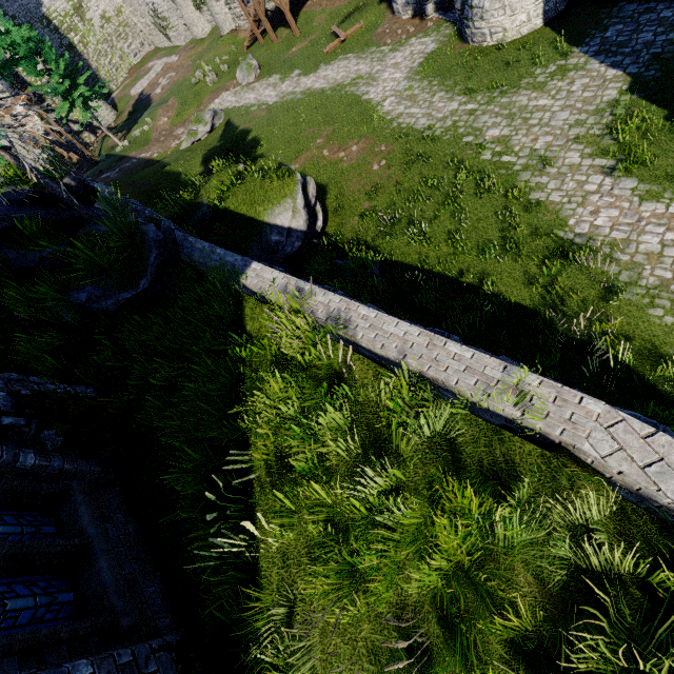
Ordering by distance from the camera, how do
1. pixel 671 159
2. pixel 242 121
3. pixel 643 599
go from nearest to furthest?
pixel 643 599 → pixel 671 159 → pixel 242 121

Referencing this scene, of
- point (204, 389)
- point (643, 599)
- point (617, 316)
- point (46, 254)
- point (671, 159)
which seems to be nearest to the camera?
point (643, 599)

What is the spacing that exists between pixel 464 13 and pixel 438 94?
13.2 feet

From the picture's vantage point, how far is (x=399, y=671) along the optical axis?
2980 mm

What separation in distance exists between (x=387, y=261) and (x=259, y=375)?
765 cm

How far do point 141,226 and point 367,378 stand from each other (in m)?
5.93

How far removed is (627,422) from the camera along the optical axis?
122 inches

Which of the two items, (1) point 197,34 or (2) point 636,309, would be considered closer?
(2) point 636,309

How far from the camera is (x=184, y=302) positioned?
740 cm

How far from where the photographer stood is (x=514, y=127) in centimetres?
1217

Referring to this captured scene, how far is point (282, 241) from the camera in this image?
10.9m

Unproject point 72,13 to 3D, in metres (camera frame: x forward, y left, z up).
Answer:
(44.47, 34.95, 42.73)

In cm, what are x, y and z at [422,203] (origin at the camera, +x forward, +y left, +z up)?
(1250, -318, 494)

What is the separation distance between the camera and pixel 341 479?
400cm

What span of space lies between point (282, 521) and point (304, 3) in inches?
1541

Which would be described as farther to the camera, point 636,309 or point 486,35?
point 486,35

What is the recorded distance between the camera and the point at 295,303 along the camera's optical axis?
5.60 meters

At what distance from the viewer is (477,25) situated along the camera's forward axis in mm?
14906

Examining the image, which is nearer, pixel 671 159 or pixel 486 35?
pixel 671 159

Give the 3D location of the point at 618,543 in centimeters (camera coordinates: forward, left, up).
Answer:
(294, -246, -181)

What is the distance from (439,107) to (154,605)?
18.2 metres

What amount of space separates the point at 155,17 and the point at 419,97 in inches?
2061

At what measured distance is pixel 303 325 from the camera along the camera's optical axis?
208 inches
